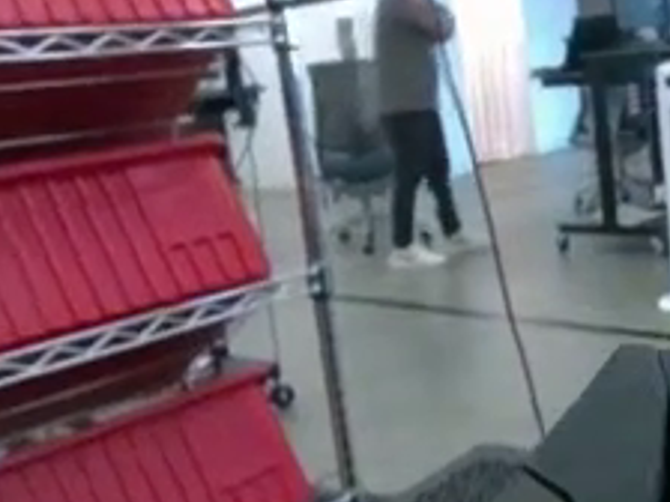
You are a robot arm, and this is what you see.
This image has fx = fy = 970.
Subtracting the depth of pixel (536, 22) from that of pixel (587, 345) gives -6.2 ft.
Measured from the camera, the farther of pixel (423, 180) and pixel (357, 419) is pixel (423, 180).
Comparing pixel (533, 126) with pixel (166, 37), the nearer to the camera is pixel (166, 37).
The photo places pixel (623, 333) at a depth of 10.2 ft.
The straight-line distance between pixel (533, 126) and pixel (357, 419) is 8.4 ft.
